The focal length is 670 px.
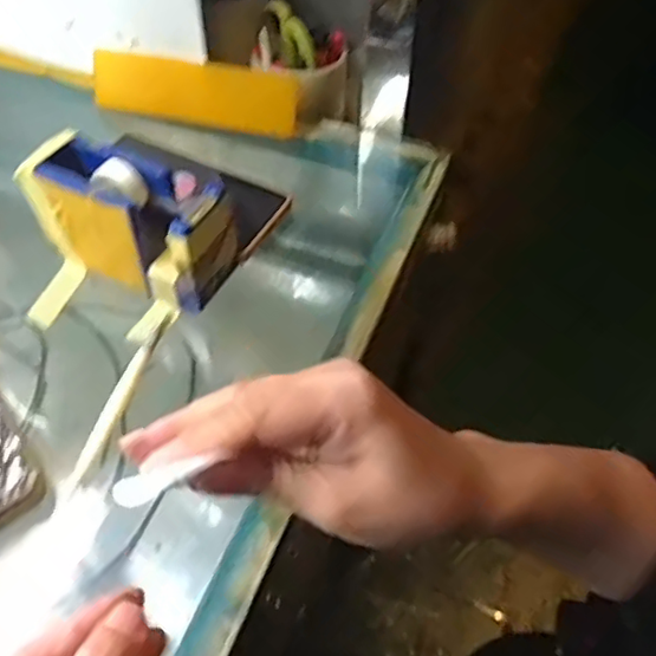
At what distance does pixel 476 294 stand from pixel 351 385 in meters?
1.001

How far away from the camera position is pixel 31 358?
0.613 meters

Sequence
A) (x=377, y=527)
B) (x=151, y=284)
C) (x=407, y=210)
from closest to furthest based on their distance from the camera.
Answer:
(x=377, y=527) → (x=151, y=284) → (x=407, y=210)

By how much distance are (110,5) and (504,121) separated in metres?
0.712

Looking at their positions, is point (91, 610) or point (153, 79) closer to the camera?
point (91, 610)

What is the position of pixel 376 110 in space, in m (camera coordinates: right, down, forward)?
(0.041, -0.184, 0.556)

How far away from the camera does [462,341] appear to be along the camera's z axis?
1262 millimetres

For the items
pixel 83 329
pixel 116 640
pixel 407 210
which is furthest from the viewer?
pixel 83 329

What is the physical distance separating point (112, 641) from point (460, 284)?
103.3cm

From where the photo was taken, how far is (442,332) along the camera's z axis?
1.246 m

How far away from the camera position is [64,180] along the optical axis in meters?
0.396

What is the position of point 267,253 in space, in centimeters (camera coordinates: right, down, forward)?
(-6.4, -7.9, 69.5)

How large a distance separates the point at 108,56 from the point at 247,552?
1.405ft

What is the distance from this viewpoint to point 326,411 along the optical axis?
0.251 metres

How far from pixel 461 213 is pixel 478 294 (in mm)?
176

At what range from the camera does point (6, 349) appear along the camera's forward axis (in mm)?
598

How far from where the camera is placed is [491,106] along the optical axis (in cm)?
101.3

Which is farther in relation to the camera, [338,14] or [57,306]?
[338,14]

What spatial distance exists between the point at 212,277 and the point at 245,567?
16.9cm

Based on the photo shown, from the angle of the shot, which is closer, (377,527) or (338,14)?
(377,527)

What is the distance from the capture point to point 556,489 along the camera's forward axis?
0.306 metres

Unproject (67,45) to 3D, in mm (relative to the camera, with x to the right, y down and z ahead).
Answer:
(-241, -262, 584)

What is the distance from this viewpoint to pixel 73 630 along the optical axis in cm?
24.5
